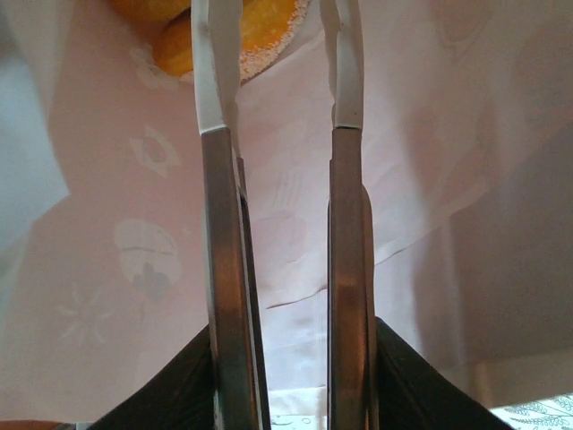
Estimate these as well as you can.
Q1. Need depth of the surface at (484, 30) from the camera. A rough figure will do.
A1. approximately 19 cm

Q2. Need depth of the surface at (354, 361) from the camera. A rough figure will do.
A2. approximately 7 cm

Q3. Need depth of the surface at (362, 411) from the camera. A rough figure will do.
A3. approximately 7 cm

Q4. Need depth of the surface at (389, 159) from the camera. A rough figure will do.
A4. approximately 23 cm

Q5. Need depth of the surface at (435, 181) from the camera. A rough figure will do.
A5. approximately 21 cm

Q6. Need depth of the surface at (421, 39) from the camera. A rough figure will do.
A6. approximately 20 cm

